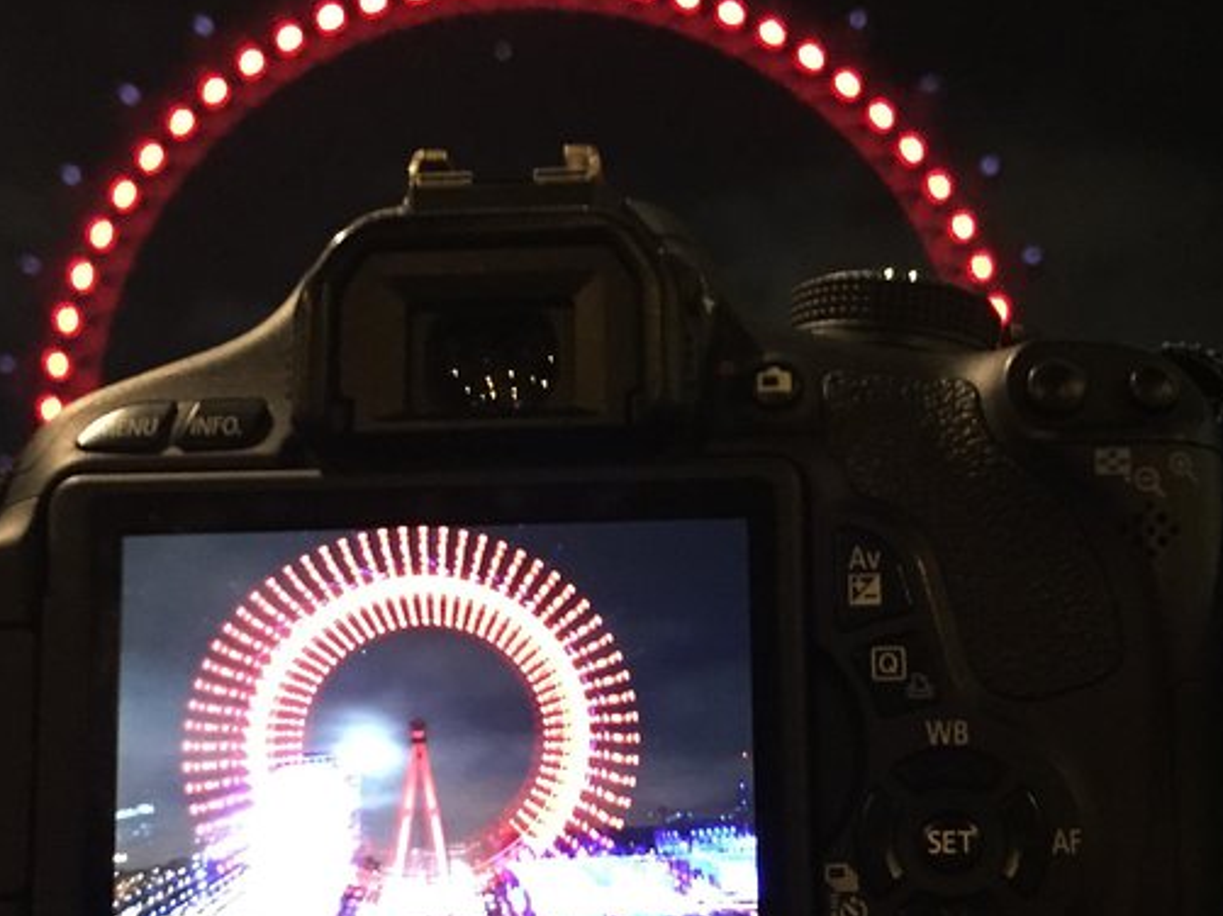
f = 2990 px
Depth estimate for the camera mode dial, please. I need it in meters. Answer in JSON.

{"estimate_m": 0.315}

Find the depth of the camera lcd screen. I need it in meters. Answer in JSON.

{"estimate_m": 0.295}

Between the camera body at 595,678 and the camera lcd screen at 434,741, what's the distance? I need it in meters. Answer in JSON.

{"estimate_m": 0.017}

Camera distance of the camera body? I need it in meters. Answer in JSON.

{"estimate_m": 0.295}

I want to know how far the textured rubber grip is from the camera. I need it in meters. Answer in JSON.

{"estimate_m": 0.296}

